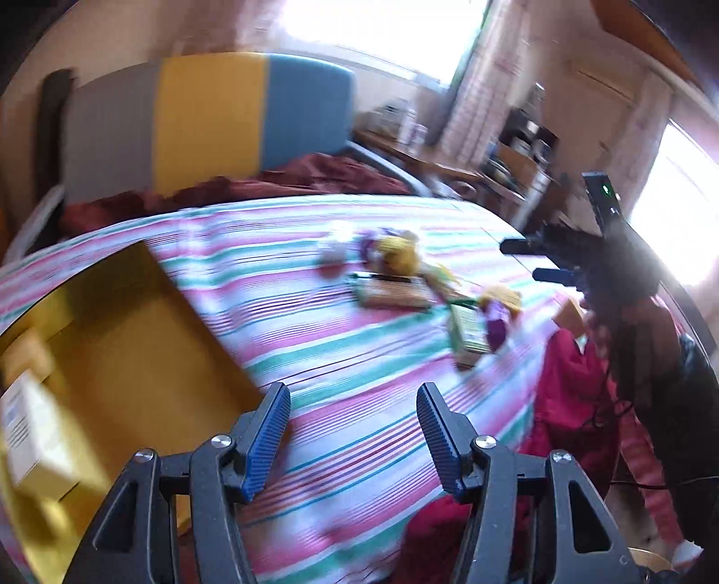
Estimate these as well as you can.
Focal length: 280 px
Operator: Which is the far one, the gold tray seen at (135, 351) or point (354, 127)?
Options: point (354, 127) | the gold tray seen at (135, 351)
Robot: point (354, 127)
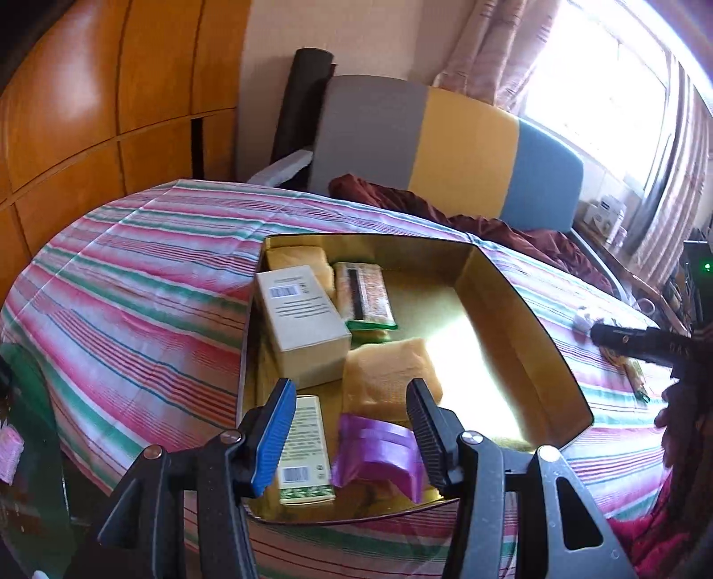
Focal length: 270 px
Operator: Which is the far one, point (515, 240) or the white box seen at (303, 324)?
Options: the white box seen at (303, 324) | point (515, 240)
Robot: point (515, 240)
